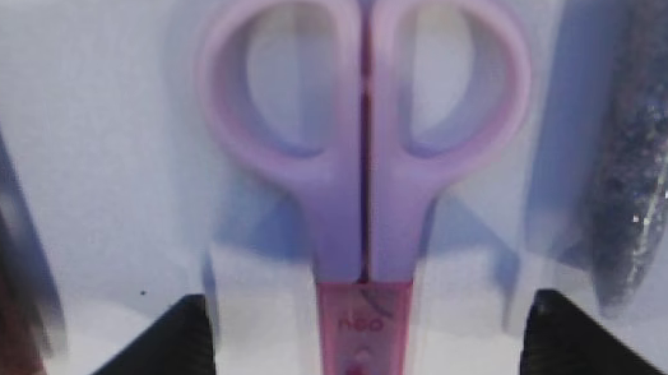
(1) To point my fingers straight at the pink scissors at (365, 228), up or down in my image?
Solution: up
